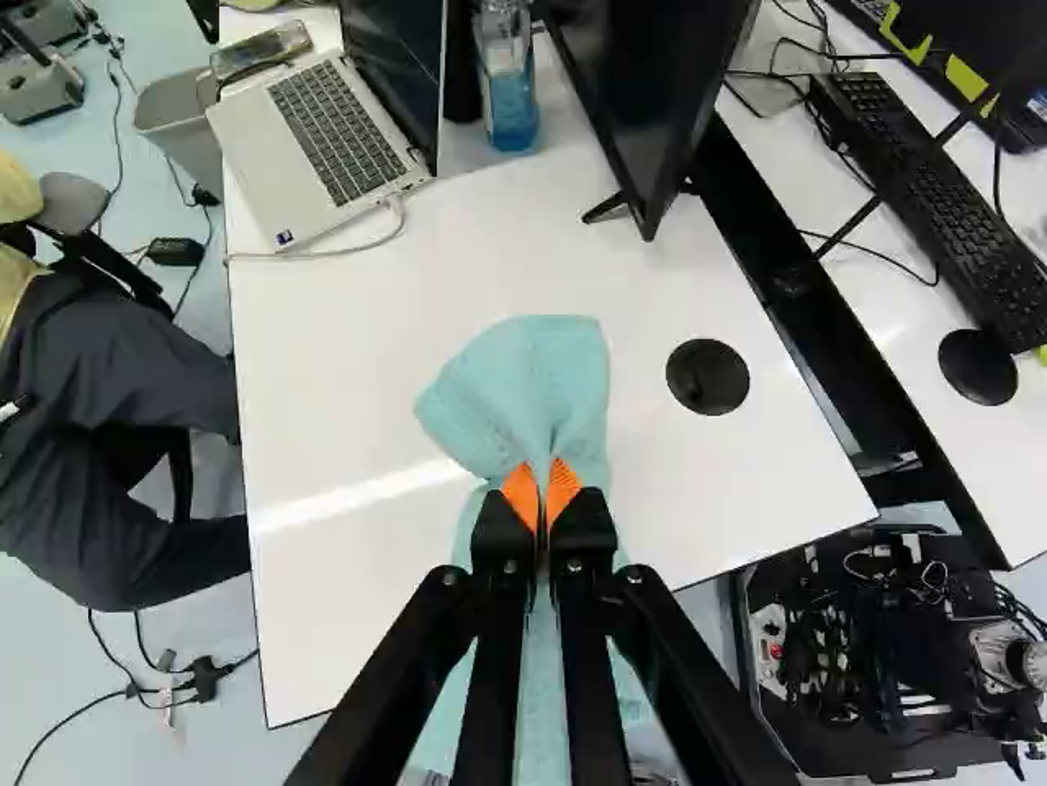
Tell me the width of the black disc in the real world. Answer in cm.
=> 9.0
Range to the table? Answer in cm.
=> 43.5
Which one is more in the foreground, the open laptop or the keyboard?
=> keyboard
Not the pixel distance, the real one: how far is the open laptop from the monitor? Answer in cm.
=> 42.9
